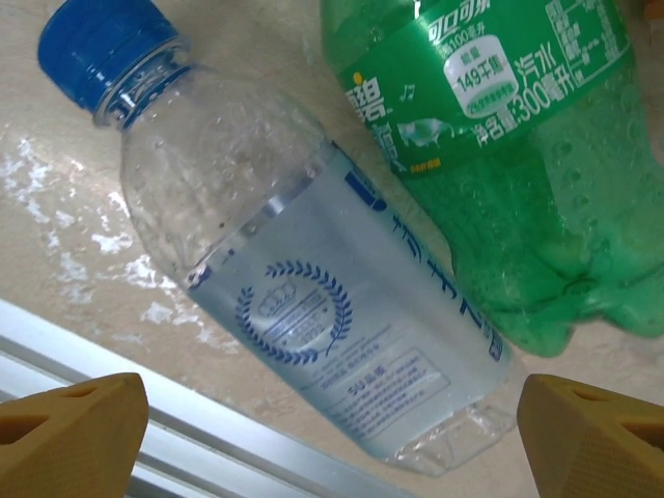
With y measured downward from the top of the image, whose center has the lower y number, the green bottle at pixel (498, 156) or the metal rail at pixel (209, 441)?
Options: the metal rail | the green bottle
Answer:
the green bottle
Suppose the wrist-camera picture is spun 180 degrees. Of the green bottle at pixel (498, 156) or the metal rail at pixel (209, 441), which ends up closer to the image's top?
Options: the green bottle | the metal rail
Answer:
the metal rail
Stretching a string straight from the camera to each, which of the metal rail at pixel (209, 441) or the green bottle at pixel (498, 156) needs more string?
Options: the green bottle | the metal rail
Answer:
the metal rail
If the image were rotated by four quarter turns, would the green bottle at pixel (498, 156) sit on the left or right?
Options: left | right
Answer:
right
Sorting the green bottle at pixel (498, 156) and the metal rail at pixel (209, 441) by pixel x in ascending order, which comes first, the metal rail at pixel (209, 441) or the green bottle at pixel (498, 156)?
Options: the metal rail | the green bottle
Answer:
the metal rail
